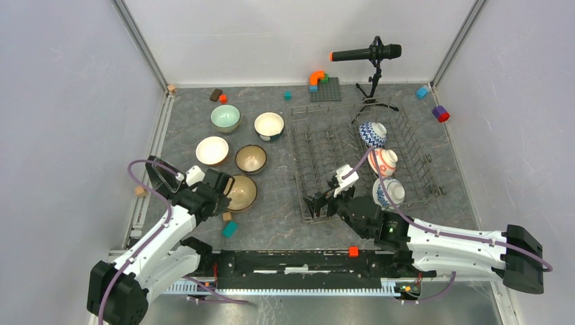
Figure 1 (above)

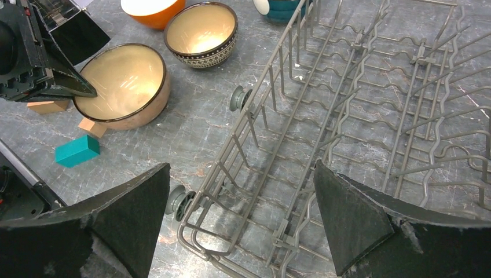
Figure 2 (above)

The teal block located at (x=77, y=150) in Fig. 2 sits 13.6 inches from the camera.
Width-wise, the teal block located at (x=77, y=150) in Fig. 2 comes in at 1.3 inches.
